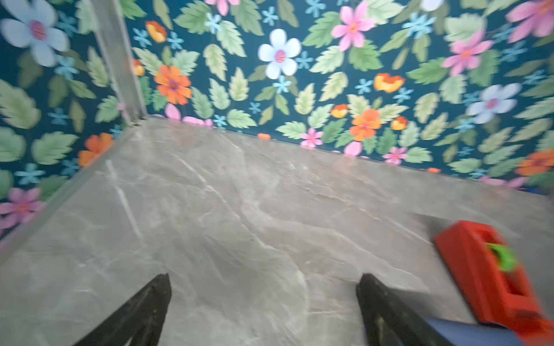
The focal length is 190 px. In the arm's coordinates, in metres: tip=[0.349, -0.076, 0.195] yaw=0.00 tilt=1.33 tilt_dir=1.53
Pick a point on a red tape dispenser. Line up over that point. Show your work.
Red tape dispenser: at (487, 272)
Where the gripper would land: below the picture
Gap right in the picture ≈ 0.354 m
Gap up in the picture ≈ 0.086 m
Picture right, in the arm's axes = (cos(yaw), sin(yaw)) = (cos(0.00), sin(0.00)) = (1.000, 0.000)
Picture up, in the arm's axes = (-sin(yaw), cos(yaw)) = (0.000, 1.000)
Move = gap right × picture right + gap up × picture up = 0.354 × (1.000, 0.000) + 0.086 × (0.000, 1.000) = (0.354, 0.086) m
Goal = tip + move = (0.349, -0.076) + (0.354, 0.086) = (0.703, 0.010) m
Distance to move = √(0.354² + 0.086²) = 0.364 m
Lined up already (within 0.02 m)? 0.364 ≥ 0.02, so no
